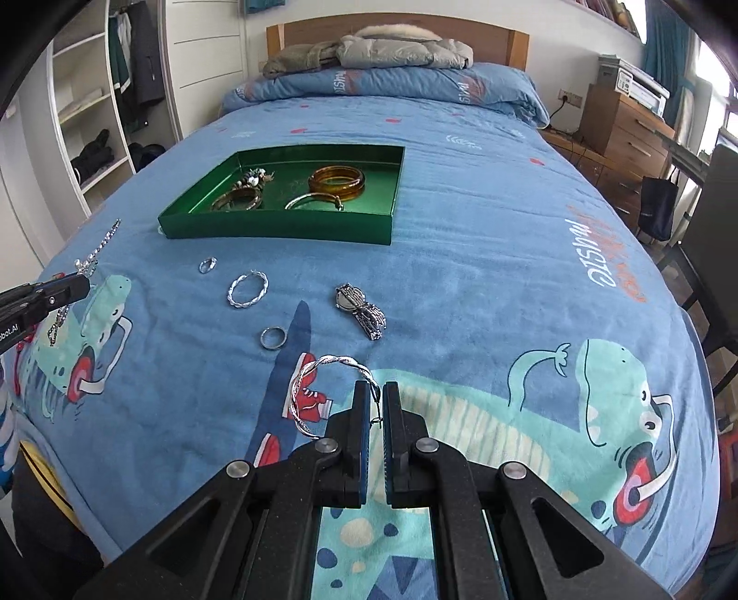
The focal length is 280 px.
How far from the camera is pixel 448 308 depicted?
8.81 inches

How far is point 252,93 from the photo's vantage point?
97.2 centimetres

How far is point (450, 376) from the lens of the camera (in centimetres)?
18.6

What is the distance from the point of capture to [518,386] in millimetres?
179

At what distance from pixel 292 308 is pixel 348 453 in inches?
6.53

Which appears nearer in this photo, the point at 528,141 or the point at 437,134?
the point at 437,134

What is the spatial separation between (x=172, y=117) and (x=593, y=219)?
180.3 cm

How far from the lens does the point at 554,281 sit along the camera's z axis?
24.6 cm

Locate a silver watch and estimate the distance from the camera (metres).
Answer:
(362, 310), 0.215 metres

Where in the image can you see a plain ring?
(272,338)

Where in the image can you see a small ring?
(207,265)

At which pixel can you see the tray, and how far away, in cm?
[276,228], 26.9 cm

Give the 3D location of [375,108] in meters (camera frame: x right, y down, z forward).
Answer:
(-0.001, -0.669, 0.748)

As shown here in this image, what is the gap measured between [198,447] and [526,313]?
0.277 meters

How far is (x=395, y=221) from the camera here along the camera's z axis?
29.8 centimetres

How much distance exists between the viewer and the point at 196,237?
0.289 meters

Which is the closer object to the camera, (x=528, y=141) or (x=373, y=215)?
(x=373, y=215)

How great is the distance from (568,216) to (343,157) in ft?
1.195

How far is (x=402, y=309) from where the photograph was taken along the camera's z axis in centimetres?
22.2

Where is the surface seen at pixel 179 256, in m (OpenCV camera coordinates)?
(-0.229, -0.068, 0.269)

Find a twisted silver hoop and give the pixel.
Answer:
(318,374)
